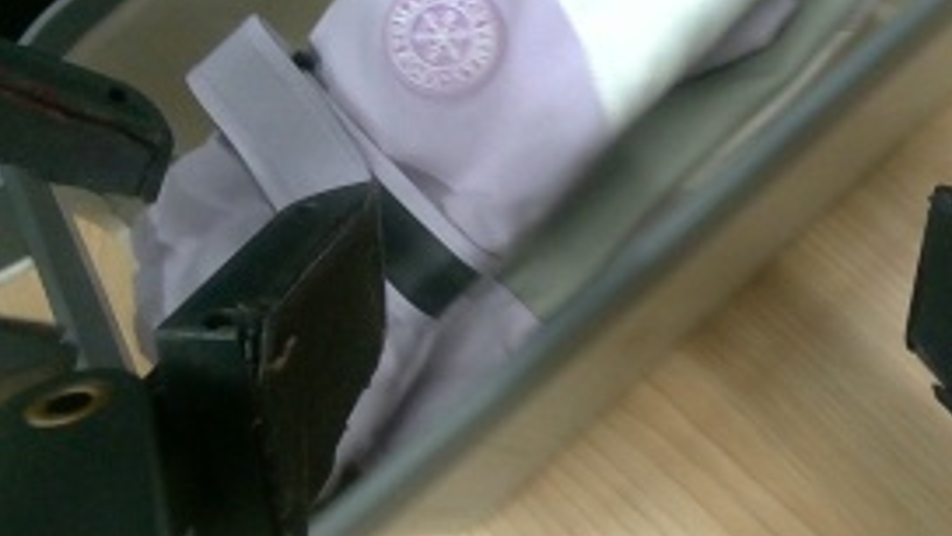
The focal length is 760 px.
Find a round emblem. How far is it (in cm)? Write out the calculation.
Position in the image: (442, 15)
Opposite edges: (390, 38), (502, 38)
Size in the image = 502 - 390 = 112 px
Physical size: about 2.9 cm
Depth = focal length * physical size / size in the image = 760 * 2.9 / 112 = 19.7 cm
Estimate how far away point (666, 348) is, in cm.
21.3
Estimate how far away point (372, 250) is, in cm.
9.4
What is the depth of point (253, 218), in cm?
19.8
